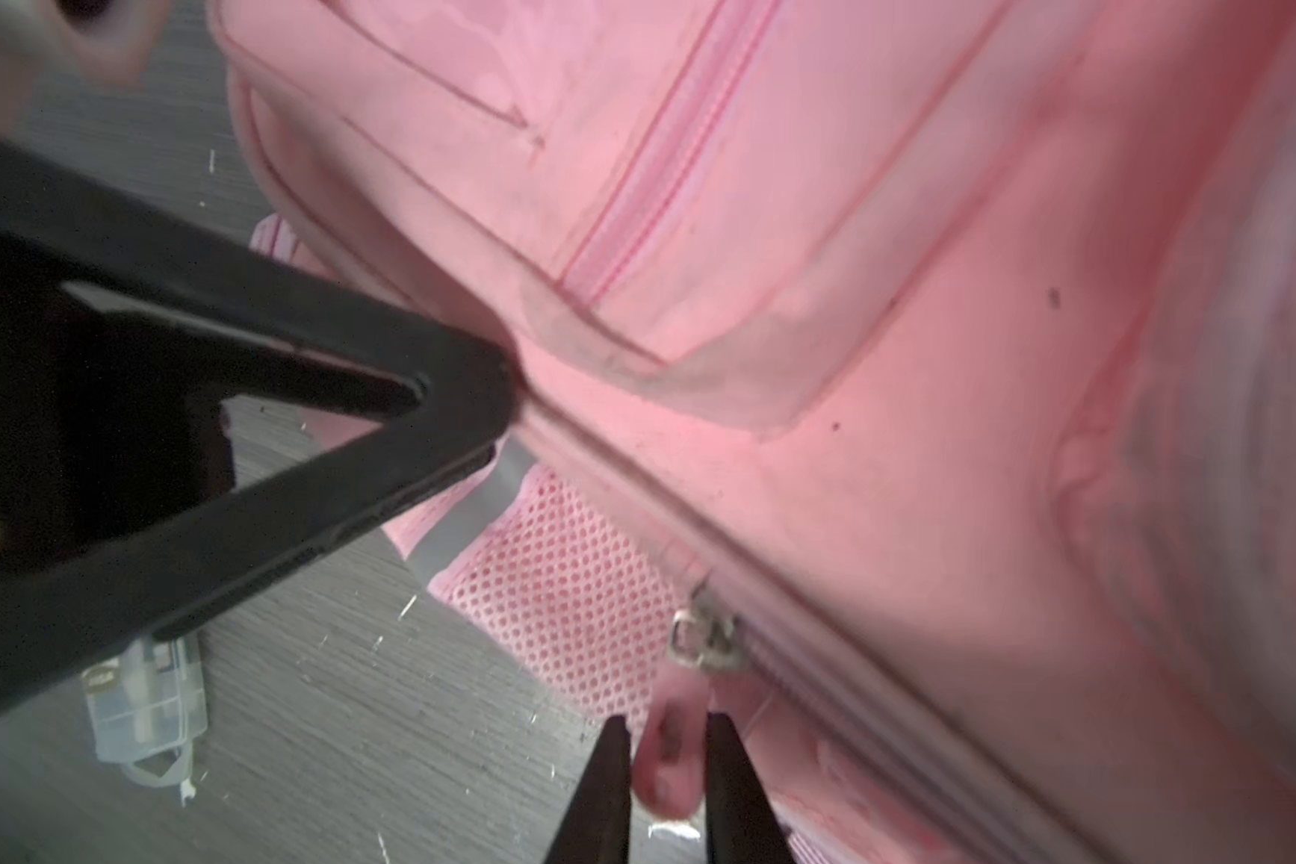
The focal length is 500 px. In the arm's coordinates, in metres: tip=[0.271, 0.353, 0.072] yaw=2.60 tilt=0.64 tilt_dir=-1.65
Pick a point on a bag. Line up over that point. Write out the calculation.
Bag: pixel (813, 240)
Going straight down, the gripper lands at: (668, 736)
Offset right in the image ≈ 0.030 m
Offset up in the image ≈ 0.073 m
Image right, in the arm's axes = (cos(yaw), sin(yaw)) = (cos(2.60), sin(2.60)) = (-0.857, 0.516)
Image up, in the arm's axes = (-sin(yaw), cos(yaw)) = (-0.516, -0.857)
Move = offset right × image right + offset up × image up = 0.030 × (-0.857, 0.516) + 0.073 × (-0.516, -0.857) = (-0.063, -0.047) m
Target = tip + move = (0.271, 0.353) + (-0.063, -0.047) = (0.208, 0.306) m
Length of the move = √((-0.063)² + (-0.047)²) = 0.079 m
Already lined up (within 0.02 m)? 0.079 ≥ 0.02, so no
